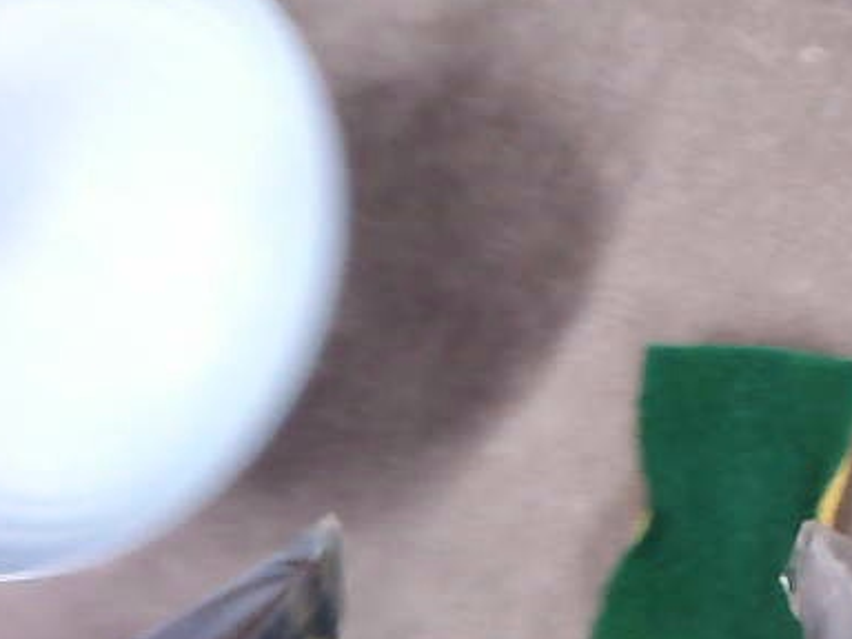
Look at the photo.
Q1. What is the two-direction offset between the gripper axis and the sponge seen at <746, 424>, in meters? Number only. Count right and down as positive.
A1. +0.052, +0.053

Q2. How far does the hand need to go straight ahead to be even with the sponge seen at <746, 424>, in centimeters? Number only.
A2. 15.4

